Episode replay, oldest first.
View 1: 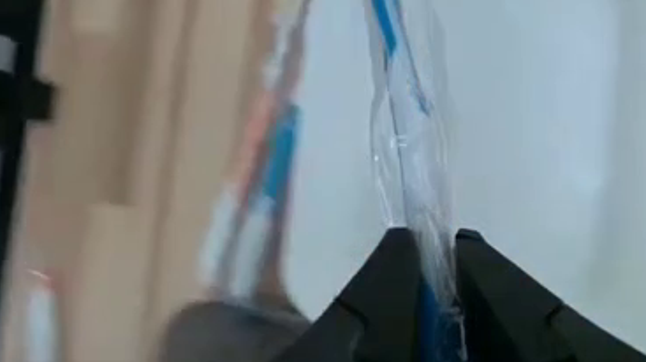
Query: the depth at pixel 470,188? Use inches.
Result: around 10.7 inches
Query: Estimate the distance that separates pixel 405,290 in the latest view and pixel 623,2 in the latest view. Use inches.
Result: around 9.4 inches
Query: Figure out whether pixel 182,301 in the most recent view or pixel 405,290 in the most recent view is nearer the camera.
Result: pixel 405,290 in the most recent view
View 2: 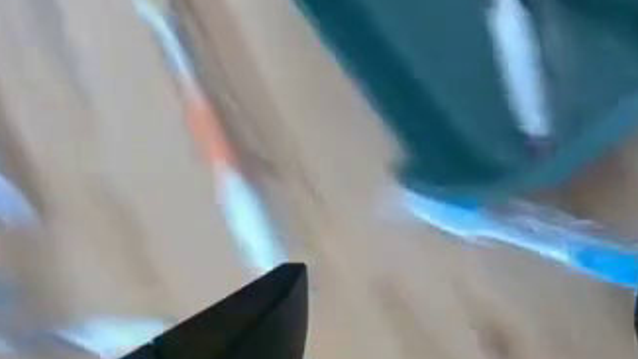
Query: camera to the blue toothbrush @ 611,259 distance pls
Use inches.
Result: around 8.3 inches
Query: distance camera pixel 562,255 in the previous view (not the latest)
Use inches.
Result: around 10.2 inches
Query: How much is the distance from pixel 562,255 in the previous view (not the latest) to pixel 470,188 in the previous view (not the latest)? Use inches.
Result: around 2.1 inches
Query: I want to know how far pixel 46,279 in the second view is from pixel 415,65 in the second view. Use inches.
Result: around 8.3 inches
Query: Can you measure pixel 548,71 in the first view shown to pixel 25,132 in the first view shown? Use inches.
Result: around 12.2 inches
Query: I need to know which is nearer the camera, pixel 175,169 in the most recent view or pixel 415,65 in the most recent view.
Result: pixel 415,65 in the most recent view
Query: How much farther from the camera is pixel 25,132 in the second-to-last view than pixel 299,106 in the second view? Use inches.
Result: 3.3 inches
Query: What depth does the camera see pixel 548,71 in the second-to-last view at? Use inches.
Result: around 10.3 inches
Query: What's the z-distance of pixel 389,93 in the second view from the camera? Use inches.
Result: around 9.2 inches
